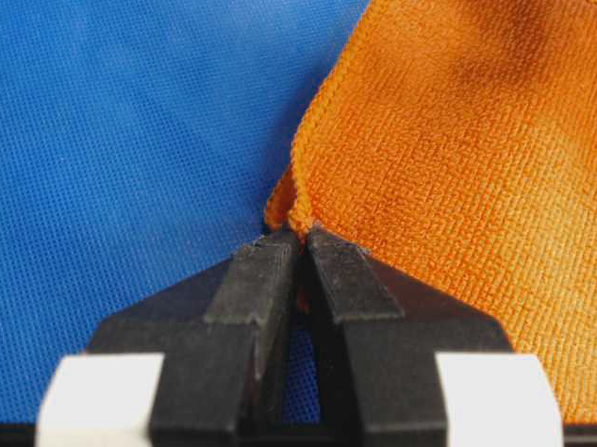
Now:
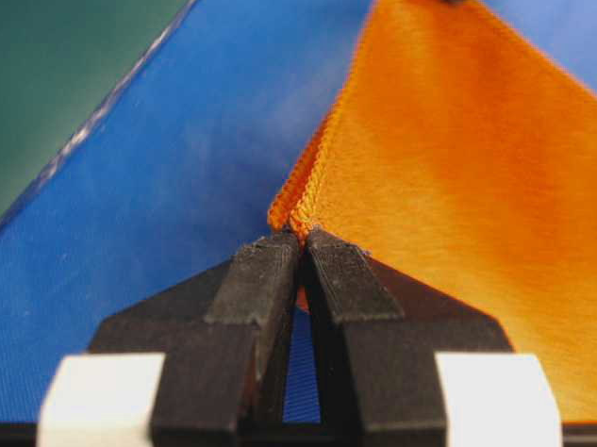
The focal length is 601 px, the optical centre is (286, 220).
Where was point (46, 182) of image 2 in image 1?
out of view
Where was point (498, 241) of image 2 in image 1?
[450, 128]
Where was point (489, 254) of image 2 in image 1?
[437, 143]
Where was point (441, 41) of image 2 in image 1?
out of view
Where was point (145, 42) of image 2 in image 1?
out of view
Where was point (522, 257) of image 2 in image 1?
[480, 148]
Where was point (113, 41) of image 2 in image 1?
out of view
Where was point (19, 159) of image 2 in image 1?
out of view
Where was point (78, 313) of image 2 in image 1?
out of view
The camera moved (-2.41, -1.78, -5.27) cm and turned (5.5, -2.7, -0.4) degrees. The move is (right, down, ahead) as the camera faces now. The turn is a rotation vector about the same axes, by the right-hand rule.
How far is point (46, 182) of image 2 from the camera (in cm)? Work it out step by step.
Match in image 1: out of view, so can't triangulate
Depth ≈ 23.9 cm
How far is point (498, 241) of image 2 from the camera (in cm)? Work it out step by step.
Match in image 1: (450, 128)
Lens distortion: small
With the camera's turn undone = (450, 128) rotated by (-5.5, 2.7, 0.4) degrees = (480, 187)
Shift in y = 187 - 241 = -54 px
Pixels from centre = 187 - 220 = -33 px
Depth = (focal length · move down - pixels from centre · move ahead) / shift = (601 · (-1.78) - (-33) · (-5.27)) / (-54) = (-1069.78 - 173.91) / (-54) = -1243.69 / (-54) = 23.0 cm
